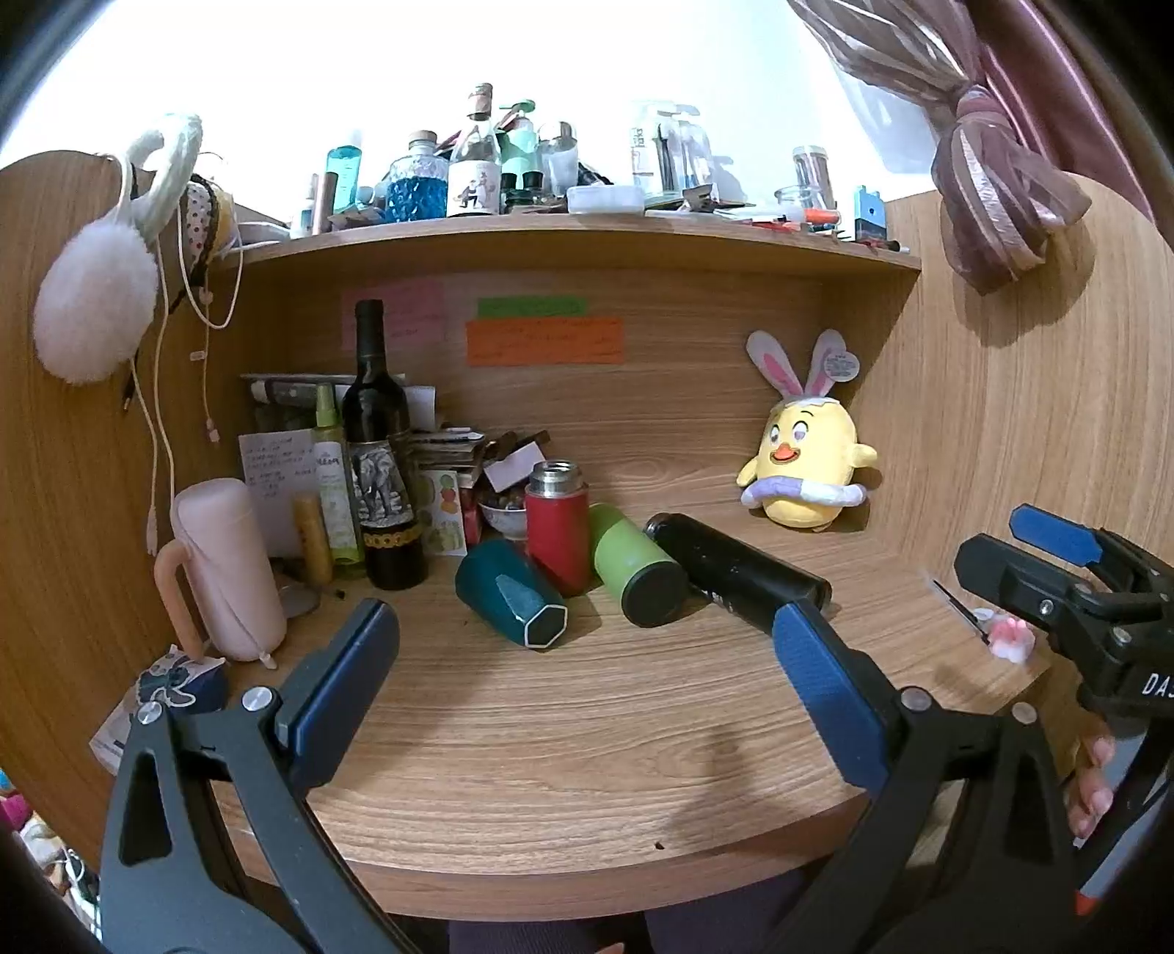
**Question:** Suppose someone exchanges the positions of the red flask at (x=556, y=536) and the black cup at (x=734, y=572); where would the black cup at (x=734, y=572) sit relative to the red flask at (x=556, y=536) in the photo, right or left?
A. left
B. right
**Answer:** A.

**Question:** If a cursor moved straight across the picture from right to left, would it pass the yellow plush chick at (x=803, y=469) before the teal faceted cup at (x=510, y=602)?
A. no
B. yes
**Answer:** B.

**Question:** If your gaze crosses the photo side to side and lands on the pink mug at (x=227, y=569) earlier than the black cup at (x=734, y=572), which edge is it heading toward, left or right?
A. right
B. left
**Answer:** A.

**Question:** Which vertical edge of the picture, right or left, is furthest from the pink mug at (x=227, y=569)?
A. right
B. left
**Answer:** A.

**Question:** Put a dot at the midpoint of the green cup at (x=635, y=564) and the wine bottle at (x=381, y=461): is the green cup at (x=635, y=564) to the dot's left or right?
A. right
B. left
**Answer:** A.

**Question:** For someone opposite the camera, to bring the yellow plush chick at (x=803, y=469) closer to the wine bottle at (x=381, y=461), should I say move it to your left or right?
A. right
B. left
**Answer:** A.

